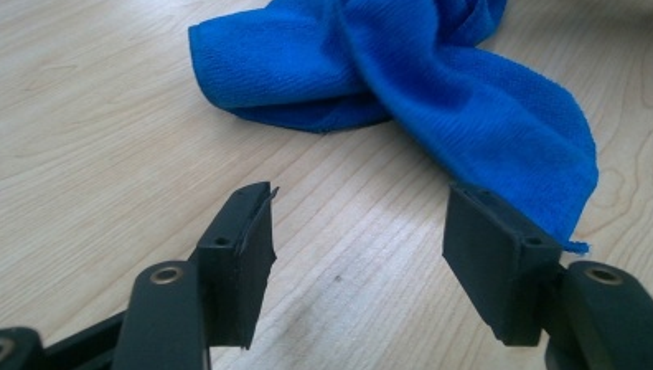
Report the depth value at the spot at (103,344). 2.4 inches
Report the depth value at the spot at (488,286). 3.2 inches
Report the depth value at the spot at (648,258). 5.6 inches
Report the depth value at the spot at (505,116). 6.3 inches
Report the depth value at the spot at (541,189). 6.2 inches
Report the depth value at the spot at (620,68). 8.2 inches
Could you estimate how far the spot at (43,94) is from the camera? 8.3 inches
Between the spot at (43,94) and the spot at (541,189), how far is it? 10.8 inches
